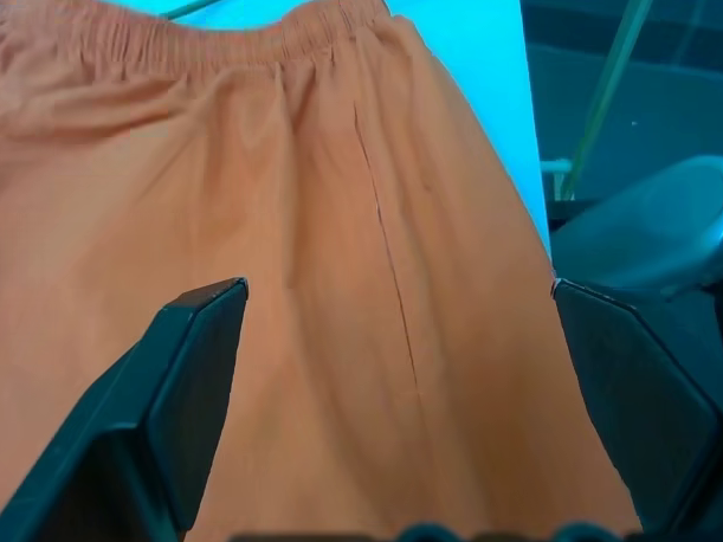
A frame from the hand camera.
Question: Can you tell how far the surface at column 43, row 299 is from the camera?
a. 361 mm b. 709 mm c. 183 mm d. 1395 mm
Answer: c

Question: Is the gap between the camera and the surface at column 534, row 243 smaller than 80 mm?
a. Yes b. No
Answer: b

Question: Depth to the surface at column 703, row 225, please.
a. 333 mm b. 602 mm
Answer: a

